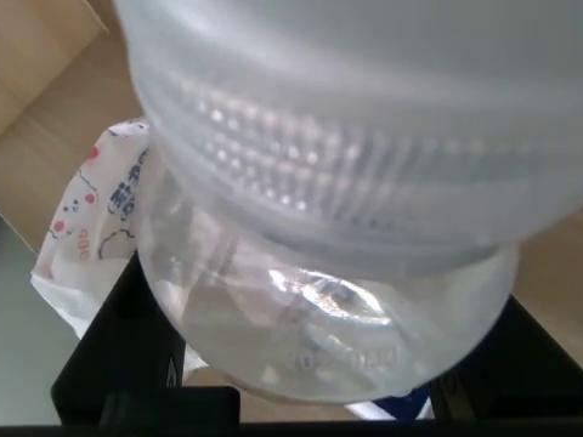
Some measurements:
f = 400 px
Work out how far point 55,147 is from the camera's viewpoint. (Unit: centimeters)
I'd say 56.6cm.
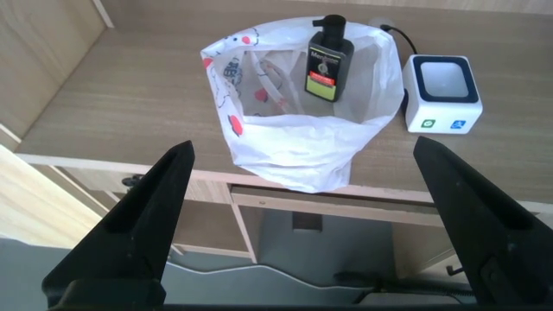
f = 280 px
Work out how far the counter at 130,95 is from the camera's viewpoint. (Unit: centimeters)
I'd say 50.2cm.
